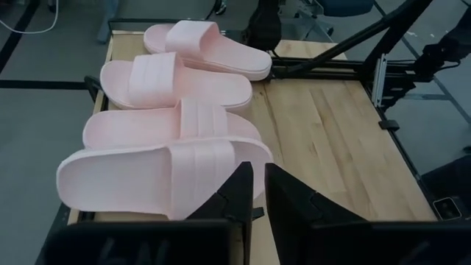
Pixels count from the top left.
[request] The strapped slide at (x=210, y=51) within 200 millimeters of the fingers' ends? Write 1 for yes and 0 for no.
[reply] 0
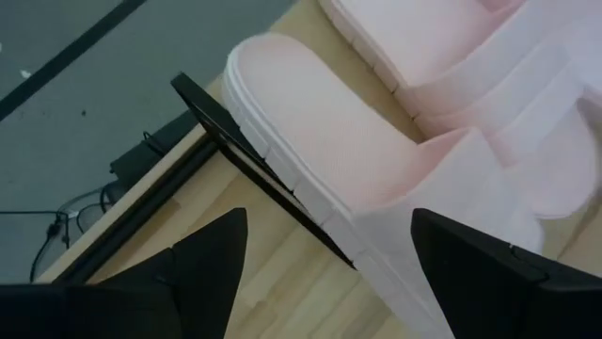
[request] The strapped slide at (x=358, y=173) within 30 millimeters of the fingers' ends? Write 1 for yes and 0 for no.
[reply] 0
